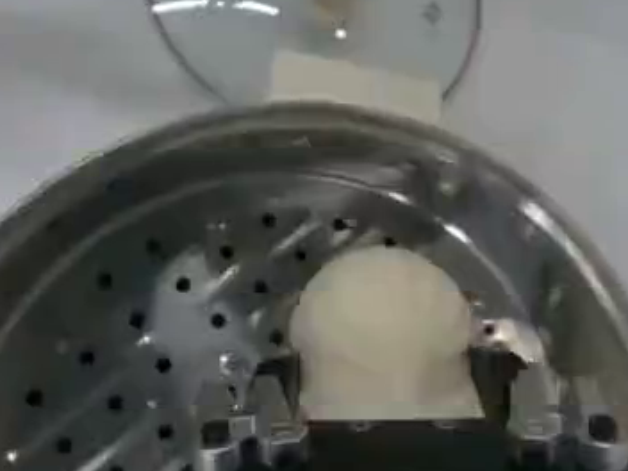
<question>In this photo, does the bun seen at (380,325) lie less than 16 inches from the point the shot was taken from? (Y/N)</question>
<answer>Y.</answer>
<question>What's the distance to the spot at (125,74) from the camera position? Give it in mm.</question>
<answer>444</answer>
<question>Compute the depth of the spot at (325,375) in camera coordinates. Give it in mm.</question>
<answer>192</answer>
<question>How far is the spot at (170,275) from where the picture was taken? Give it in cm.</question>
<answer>27.0</answer>
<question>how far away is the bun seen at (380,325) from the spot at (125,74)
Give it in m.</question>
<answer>0.333</answer>
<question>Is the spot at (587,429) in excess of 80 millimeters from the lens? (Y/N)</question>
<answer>Y.</answer>
